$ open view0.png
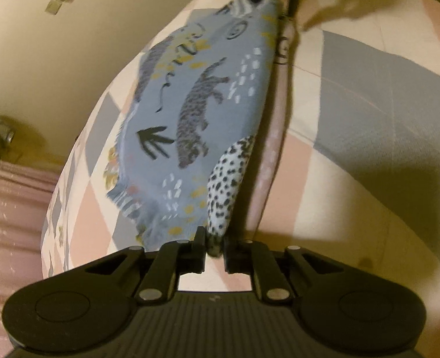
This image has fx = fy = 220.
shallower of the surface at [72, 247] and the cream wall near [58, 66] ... The surface at [72, 247].
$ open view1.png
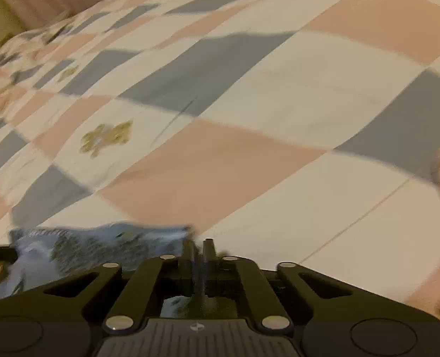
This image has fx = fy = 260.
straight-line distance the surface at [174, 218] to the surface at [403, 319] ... 183 mm.
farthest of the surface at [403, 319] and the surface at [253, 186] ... The surface at [253, 186].
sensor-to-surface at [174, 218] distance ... 210 mm.
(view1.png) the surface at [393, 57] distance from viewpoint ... 191 mm.
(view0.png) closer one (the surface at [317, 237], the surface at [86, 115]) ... The surface at [317, 237].
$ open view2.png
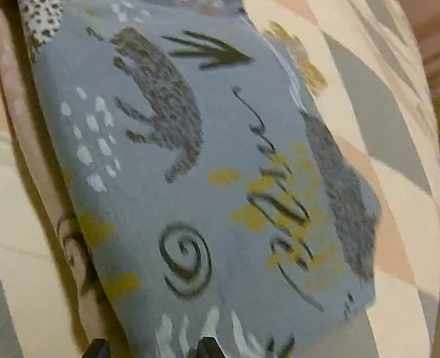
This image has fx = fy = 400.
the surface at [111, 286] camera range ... 155 mm.
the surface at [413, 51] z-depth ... 925 mm.
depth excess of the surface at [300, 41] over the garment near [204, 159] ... 198 mm.
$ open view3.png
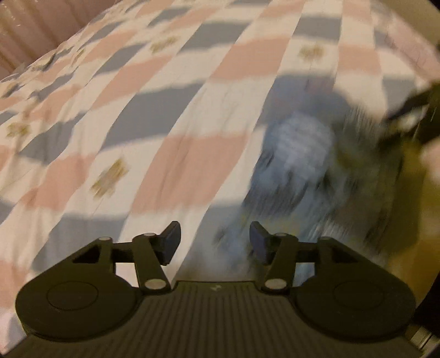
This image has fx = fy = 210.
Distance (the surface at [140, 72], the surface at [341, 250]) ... 474 mm.
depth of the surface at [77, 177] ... 320 mm.
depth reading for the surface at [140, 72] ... 398 mm.
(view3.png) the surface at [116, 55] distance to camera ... 456 mm.
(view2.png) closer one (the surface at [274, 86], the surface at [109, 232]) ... The surface at [109, 232].
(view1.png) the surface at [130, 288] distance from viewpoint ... 69 mm.
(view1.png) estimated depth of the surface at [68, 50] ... 625 mm.
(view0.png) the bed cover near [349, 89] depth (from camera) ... 135 mm.
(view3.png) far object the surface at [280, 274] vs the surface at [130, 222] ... The surface at [130, 222].
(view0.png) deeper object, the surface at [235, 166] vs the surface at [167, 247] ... The surface at [235, 166].
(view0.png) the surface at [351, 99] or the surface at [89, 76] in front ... The surface at [351, 99].
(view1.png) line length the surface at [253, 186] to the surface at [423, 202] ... 129 mm.
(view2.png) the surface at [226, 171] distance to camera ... 216 mm.
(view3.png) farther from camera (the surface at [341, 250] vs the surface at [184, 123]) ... The surface at [184, 123].
